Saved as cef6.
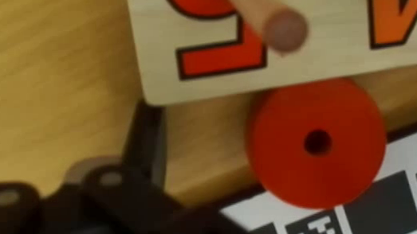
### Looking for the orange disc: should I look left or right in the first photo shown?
right

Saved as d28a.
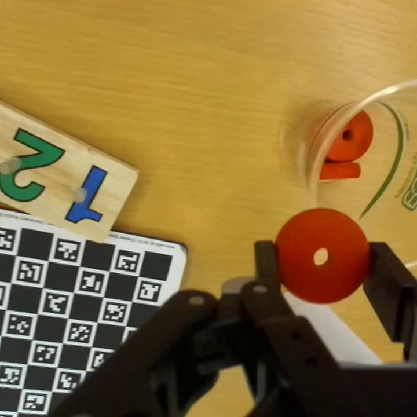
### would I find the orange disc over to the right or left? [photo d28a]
right

